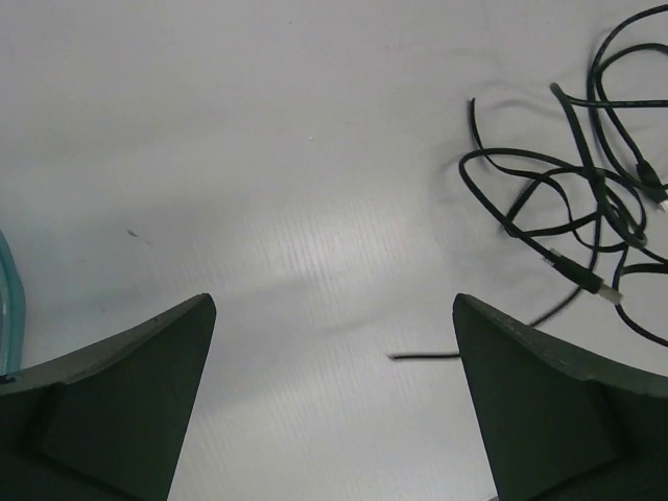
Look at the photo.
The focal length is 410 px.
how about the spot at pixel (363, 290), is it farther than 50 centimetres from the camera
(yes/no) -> no
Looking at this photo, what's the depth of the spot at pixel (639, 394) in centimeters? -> 6.0
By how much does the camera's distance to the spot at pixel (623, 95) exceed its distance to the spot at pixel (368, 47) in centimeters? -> 6.1
